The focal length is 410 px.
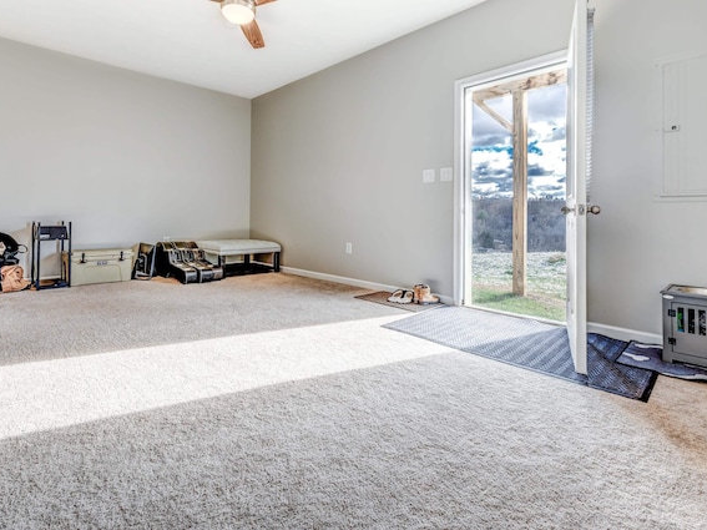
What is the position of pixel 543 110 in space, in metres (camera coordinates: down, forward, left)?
(-1.56, 4.10, -1.91)

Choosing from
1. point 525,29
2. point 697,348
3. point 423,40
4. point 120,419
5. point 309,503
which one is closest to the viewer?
point 309,503

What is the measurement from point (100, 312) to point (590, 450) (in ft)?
11.0

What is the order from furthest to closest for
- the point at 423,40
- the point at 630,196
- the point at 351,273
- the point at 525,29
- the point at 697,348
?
the point at 351,273
the point at 423,40
the point at 525,29
the point at 630,196
the point at 697,348

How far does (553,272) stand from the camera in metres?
4.17

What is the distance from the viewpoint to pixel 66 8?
3372 millimetres

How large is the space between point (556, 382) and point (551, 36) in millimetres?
2416

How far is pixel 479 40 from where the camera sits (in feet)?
10.8

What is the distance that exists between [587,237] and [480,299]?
1459 mm

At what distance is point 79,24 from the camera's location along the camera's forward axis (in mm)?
3655

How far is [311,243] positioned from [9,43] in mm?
3651

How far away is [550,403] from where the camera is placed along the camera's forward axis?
1.70 metres

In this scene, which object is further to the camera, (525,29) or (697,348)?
(525,29)

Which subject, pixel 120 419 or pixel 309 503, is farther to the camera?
pixel 120 419

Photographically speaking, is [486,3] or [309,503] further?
[486,3]

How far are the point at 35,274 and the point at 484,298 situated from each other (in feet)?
15.4

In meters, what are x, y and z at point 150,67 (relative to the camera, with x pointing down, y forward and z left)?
(-2.29, 4.71, 2.36)

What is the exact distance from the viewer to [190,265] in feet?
15.6

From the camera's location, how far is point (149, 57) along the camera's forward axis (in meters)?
4.40

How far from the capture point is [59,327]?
9.02 feet

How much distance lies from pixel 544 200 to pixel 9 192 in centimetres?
542

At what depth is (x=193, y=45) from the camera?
4.07 metres

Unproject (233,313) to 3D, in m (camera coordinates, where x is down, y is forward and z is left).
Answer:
(0.38, 3.19, 0.94)
